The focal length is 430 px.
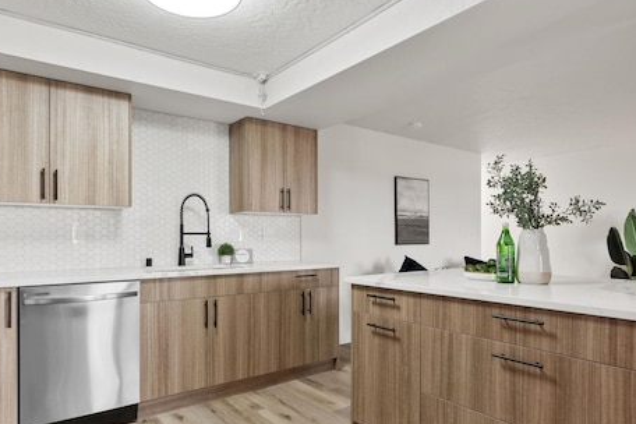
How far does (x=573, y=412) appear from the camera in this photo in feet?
4.93

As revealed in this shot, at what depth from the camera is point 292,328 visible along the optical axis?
137 inches

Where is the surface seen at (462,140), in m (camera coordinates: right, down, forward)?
(1.80, -0.89, 5.48)

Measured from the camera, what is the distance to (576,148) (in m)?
6.09

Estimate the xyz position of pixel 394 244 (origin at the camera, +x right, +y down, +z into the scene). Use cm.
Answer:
(91, 40, 518)

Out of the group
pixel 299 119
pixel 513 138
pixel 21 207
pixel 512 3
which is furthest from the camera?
pixel 513 138

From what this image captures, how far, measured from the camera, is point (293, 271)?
11.6 ft

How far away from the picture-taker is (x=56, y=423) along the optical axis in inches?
96.4

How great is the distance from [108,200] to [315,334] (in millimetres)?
1935

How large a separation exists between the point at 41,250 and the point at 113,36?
1529 millimetres

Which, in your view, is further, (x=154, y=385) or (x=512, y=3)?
(x=154, y=385)

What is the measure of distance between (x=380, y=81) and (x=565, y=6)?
3.74 ft

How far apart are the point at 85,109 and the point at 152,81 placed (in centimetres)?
49

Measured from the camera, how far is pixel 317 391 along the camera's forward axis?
3270 mm

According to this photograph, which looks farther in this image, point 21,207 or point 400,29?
point 21,207

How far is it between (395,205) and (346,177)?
83cm

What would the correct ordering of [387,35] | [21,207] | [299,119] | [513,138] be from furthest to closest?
[513,138] > [299,119] > [21,207] > [387,35]

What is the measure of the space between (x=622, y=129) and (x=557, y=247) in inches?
92.0

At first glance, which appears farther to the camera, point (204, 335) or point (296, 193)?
point (296, 193)

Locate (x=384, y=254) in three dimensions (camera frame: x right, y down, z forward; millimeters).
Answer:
(776, 509, 5062)

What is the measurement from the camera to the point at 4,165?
8.61 feet

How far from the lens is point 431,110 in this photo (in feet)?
13.9

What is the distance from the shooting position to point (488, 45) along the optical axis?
8.05 feet
